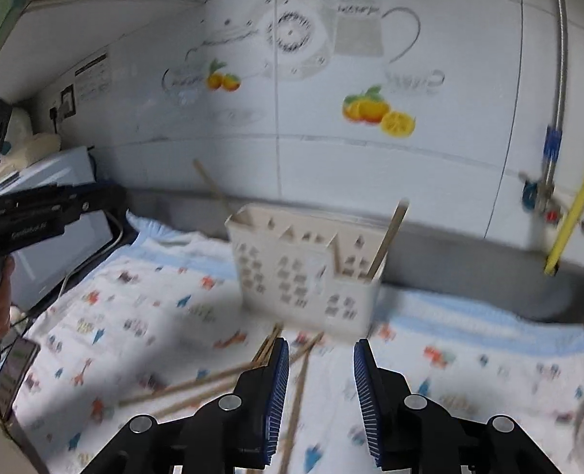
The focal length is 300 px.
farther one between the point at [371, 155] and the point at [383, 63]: The point at [371, 155]
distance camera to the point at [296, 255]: 33 centimeters
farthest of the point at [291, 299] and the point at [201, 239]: The point at [201, 239]
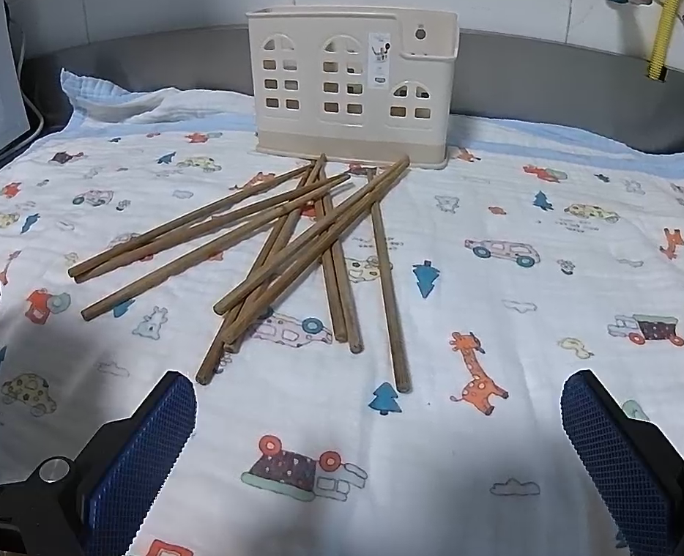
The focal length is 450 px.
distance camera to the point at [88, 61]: 53 centimeters
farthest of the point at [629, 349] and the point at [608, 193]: The point at [608, 193]
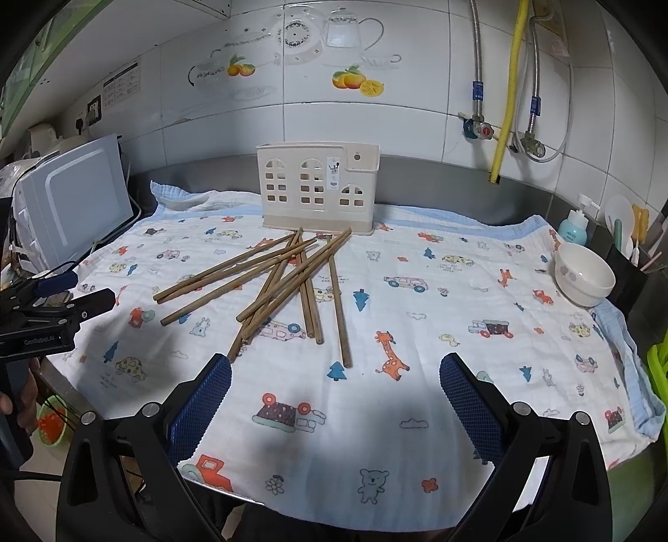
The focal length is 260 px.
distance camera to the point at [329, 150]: 33 centimeters
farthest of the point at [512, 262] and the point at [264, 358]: The point at [512, 262]
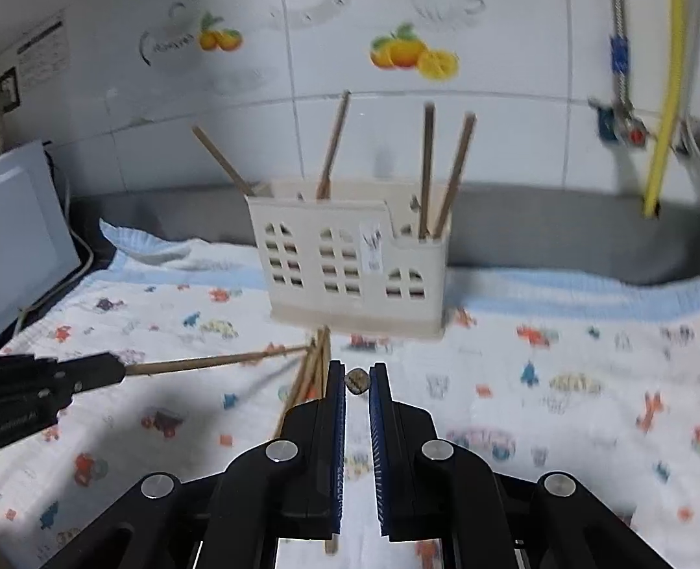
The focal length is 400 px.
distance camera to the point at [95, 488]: 26 centimeters
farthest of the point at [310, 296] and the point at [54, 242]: The point at [54, 242]
